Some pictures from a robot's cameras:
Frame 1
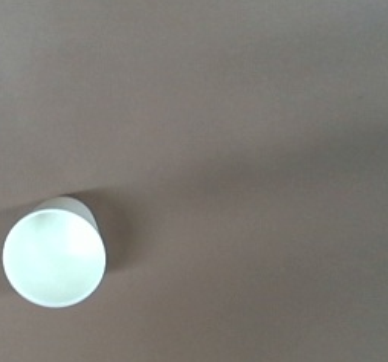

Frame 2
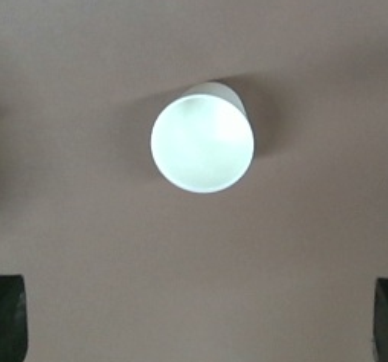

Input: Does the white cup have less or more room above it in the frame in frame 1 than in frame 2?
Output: more
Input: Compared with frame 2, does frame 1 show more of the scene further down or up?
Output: up
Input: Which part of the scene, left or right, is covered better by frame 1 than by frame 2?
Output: right
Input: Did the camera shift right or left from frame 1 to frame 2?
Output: left
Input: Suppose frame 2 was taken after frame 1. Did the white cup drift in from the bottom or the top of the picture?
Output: the bottom
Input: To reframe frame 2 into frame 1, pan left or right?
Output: right
